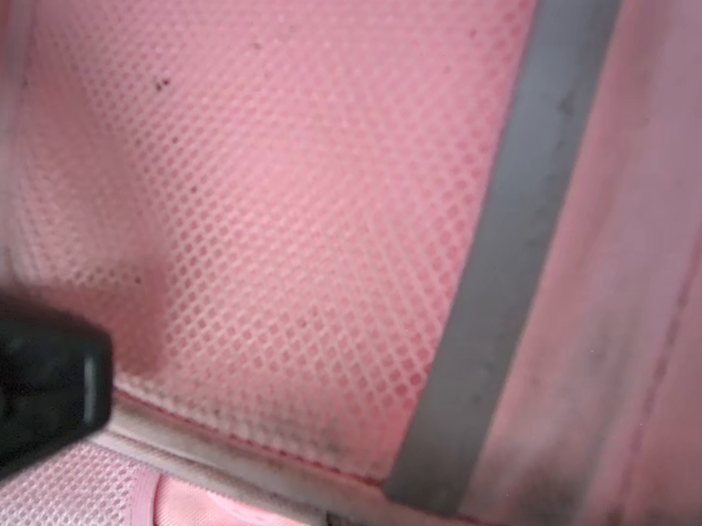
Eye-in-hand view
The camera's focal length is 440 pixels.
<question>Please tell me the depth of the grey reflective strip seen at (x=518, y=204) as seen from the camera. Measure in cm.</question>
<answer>6.0 centimetres.</answer>
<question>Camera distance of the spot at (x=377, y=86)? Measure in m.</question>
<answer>0.065 metres.</answer>
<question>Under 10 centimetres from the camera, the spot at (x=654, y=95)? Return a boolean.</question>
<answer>True</answer>
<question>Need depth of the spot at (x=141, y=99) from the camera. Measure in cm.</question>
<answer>7.4 centimetres.</answer>
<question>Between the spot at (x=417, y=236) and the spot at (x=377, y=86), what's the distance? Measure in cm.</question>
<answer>2.1 centimetres.</answer>
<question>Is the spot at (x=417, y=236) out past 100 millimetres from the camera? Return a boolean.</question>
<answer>False</answer>
